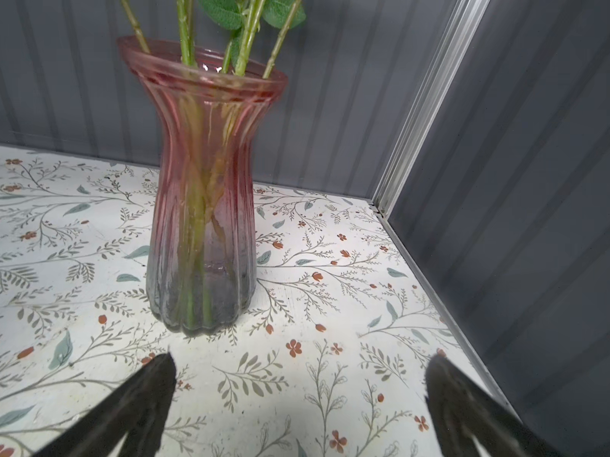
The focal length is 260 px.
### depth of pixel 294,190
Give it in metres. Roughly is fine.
Approximately 0.52 metres.

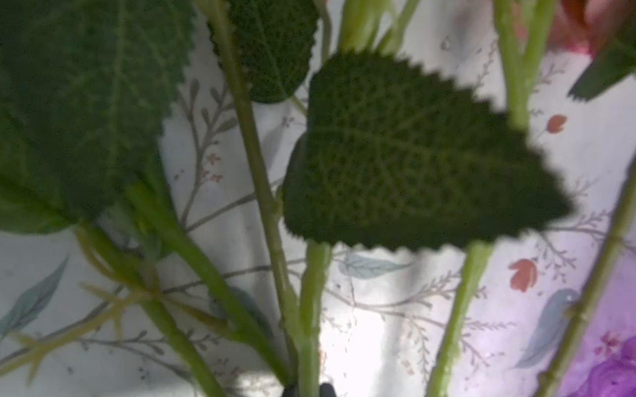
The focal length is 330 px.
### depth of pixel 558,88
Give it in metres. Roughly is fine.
Approximately 0.11 metres.

